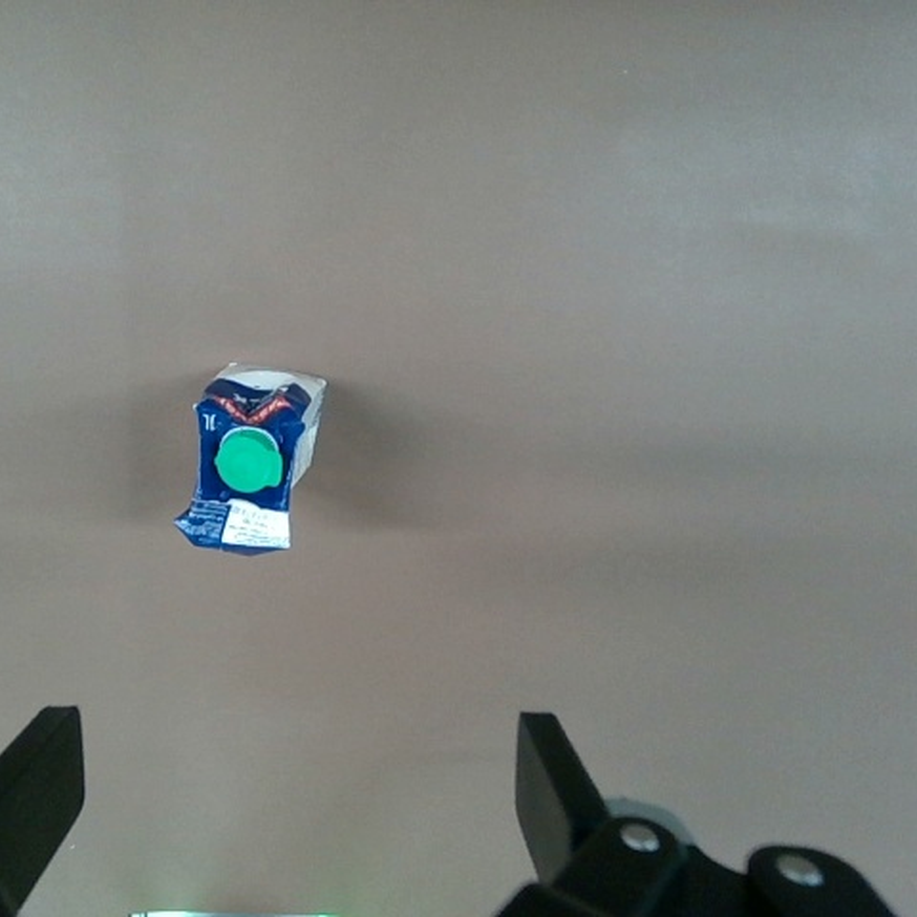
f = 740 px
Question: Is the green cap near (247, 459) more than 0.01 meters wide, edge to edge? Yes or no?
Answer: Yes.

